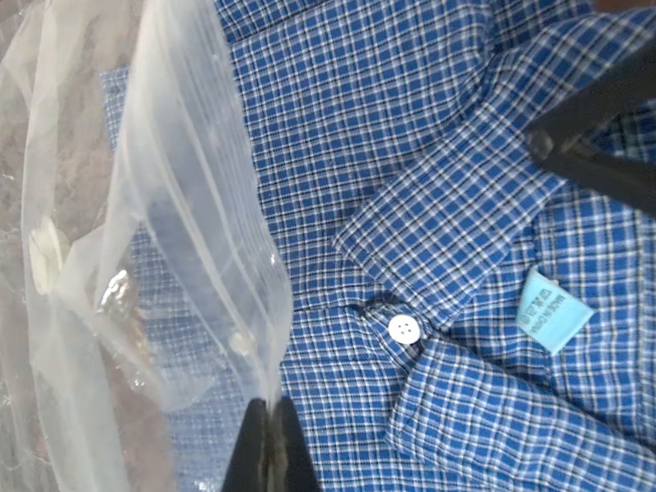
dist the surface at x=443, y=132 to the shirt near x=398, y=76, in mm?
28 millimeters

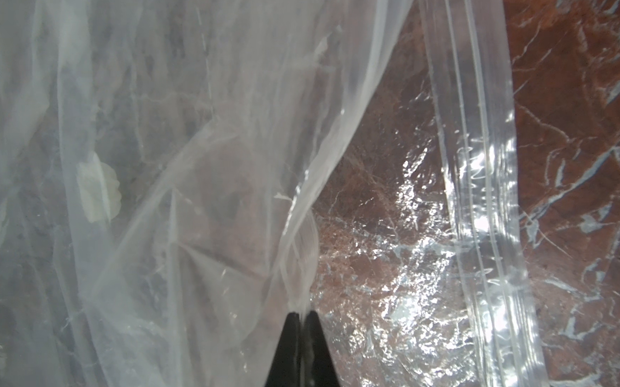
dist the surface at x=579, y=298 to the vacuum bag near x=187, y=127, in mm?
239 millimeters

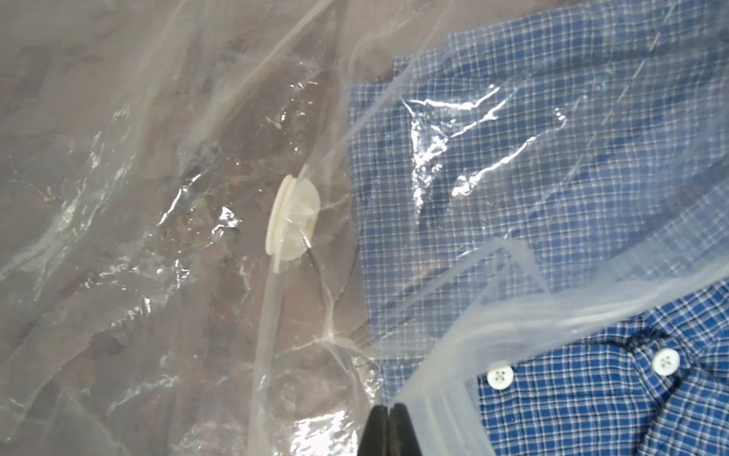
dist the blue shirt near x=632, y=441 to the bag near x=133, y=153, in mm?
316 millimeters

